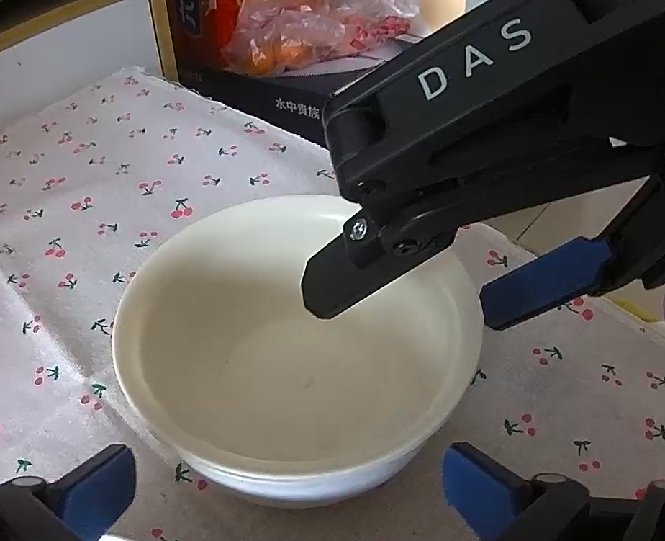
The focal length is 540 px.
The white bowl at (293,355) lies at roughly 7in from the camera.
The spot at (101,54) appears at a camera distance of 18in.
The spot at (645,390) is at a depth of 8in.
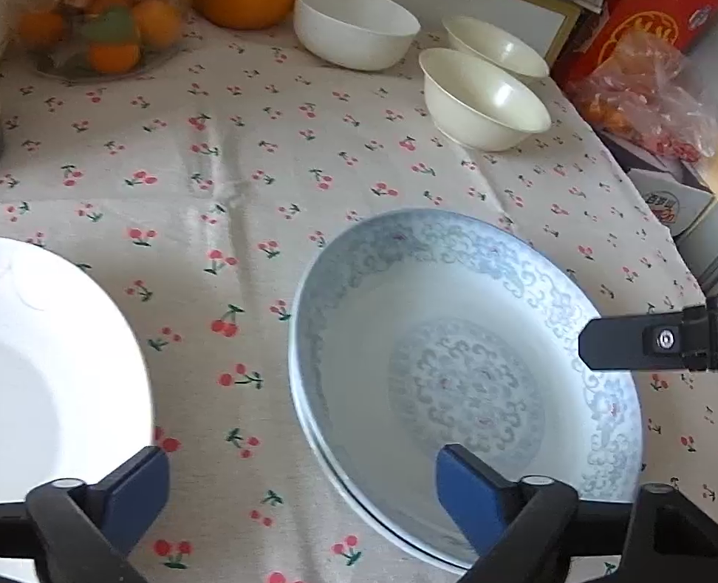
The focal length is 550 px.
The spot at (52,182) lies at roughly 10in from the camera.
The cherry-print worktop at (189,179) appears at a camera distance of 12in.
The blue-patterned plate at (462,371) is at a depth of 10in.
